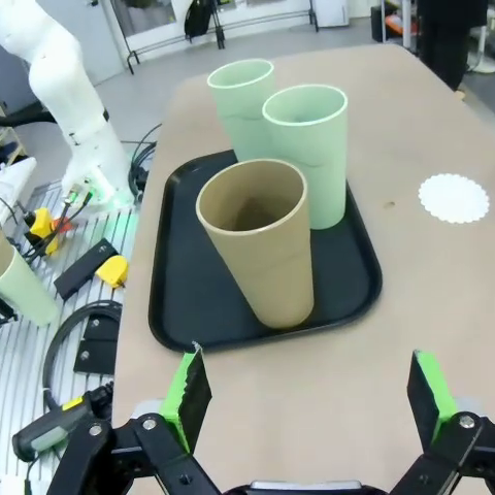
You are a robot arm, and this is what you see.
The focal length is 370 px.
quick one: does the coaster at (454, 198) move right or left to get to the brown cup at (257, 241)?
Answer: Left.
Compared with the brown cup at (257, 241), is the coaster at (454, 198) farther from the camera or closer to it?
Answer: Farther.
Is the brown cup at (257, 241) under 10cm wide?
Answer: Yep.
